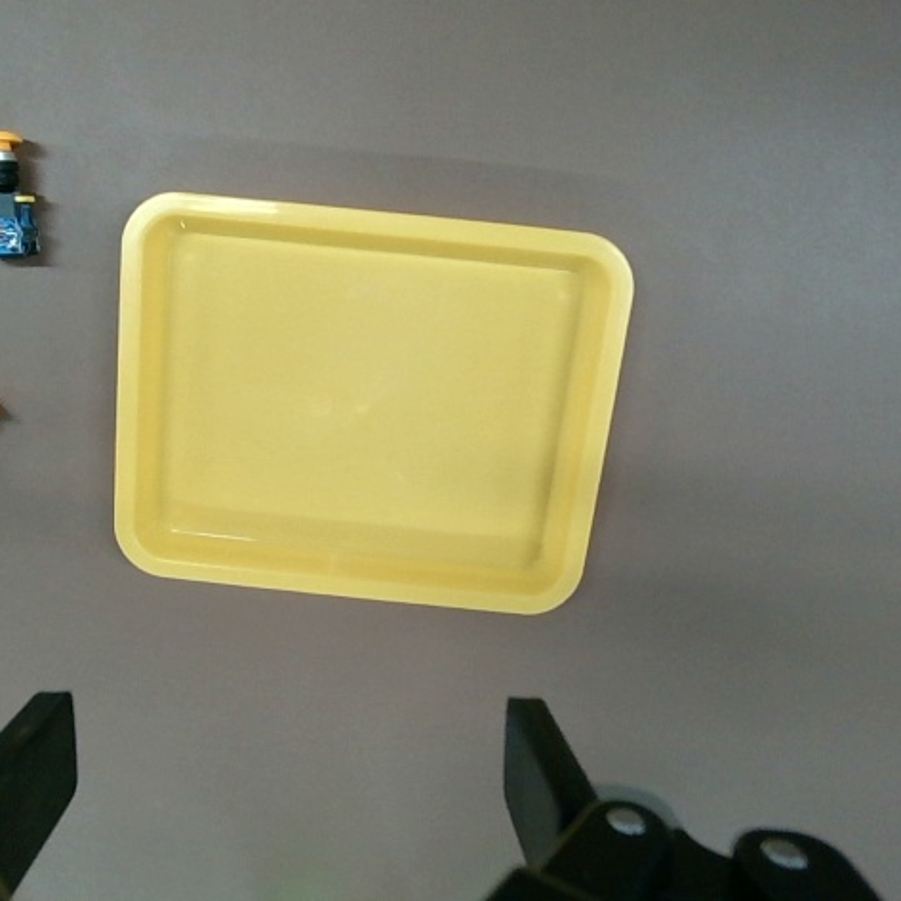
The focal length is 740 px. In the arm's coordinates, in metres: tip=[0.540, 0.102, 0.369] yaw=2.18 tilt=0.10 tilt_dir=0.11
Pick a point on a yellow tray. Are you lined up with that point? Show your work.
Yellow tray: pixel (366, 397)
Spot straight below the gripper: (350, 427)
Gap right in the image: about 0.010 m
Gap up in the image: about 0.022 m
Image right, in the arm's axes = (cos(yaw), sin(yaw)) = (cos(2.18), sin(2.18)) = (-0.572, 0.820)
Image up, in the arm's axes = (-sin(yaw), cos(yaw)) = (-0.820, -0.572)
Move = gap right * image right + gap up * image up = 0.010 * (-0.572, 0.820) + 0.022 * (-0.820, -0.572) = (-0.024, -0.004) m
Goal = tip + move = (0.540, 0.102) + (-0.024, -0.004) = (0.516, 0.098) m
Distance to move = sqrt((-0.024)^2 + (-0.004)^2) = 0.024 m
Lined up (within 0.02 m)? 0.024 >= 0.02, so no
